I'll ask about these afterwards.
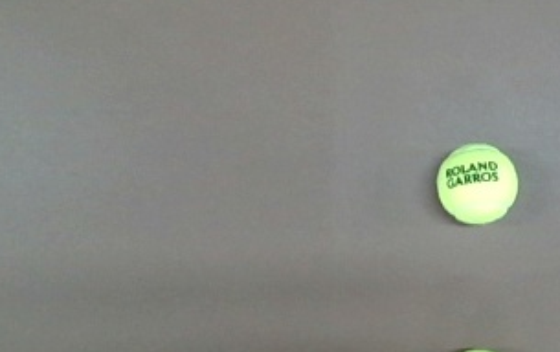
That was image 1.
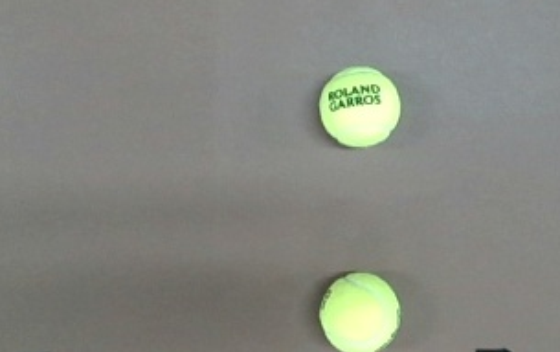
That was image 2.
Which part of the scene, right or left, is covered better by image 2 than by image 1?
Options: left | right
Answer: right
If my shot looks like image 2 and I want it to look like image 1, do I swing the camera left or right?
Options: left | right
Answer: left
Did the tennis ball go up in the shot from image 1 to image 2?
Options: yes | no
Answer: yes
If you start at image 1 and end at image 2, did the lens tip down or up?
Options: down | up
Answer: down
